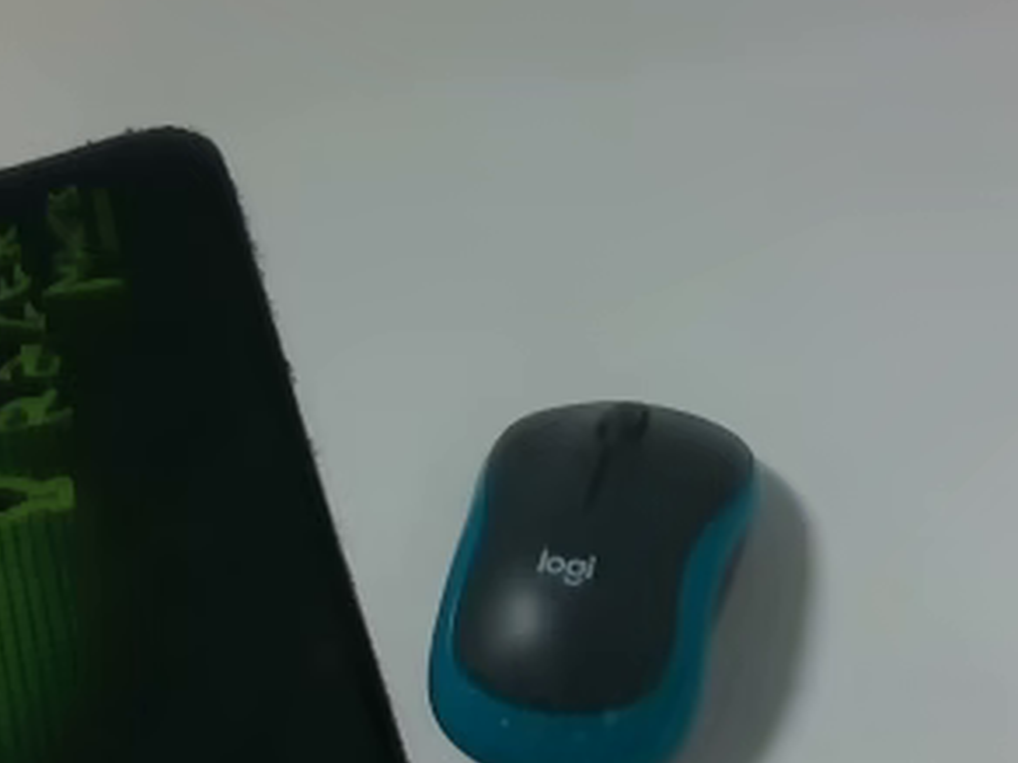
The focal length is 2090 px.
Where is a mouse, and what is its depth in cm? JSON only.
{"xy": [608, 520], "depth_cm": 40.6}
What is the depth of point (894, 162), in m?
0.51
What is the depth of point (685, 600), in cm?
39.8
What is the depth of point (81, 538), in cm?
46.8
